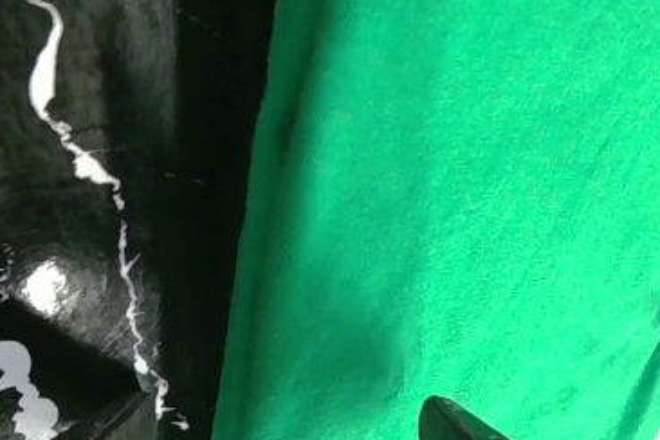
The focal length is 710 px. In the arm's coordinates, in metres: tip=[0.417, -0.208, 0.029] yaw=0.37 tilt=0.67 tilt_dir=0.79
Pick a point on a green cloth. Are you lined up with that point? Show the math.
Green cloth: at (545, 87)
Going straight down, the gripper lands at: (280, 411)
Error right in the image ≈ 0.056 m
Error up in the image ≈ 0.062 m
Image right, in the arm's axes = (cos(yaw), sin(yaw)) = (cos(0.37), sin(0.37)) = (0.932, 0.362)
Image up, in the arm's axes = (-sin(yaw), cos(yaw)) = (-0.362, 0.932)
Move = error right * image right + error up * image up = 0.056 * (0.932, 0.362) + 0.062 * (-0.362, 0.932) = (0.030, 0.078) m
Target = tip + move = (0.417, -0.208) + (0.030, 0.078) = (0.447, -0.130) m
Distance to move = sqrt(0.030^2 + 0.078^2) = 0.084 m
Lined up (within 0.02 m)? 0.084 >= 0.02, so no
